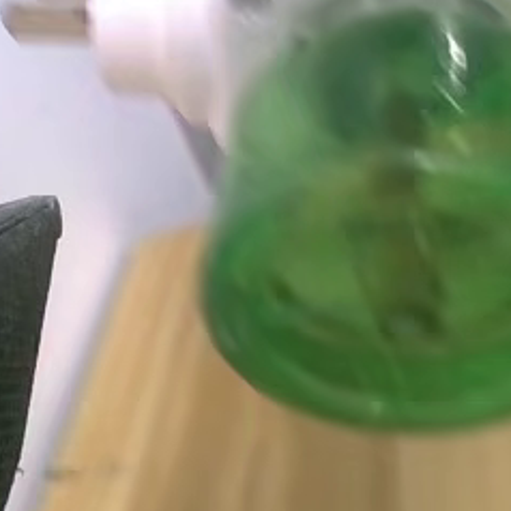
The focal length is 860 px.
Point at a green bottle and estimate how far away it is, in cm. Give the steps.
Location: (417, 269)
Opposite edges: (327, 13), (465, 427)
Size in the image = √((465 - 327)² + (427 - 13)²) = 436 px
True size ≈ 5.1 cm
Depth = focal length × true size / size in the image = 860 × 5.1 / 436 = 10.1 cm
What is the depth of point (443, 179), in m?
0.087
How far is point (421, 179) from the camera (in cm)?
8.7
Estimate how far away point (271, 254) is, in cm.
9.1
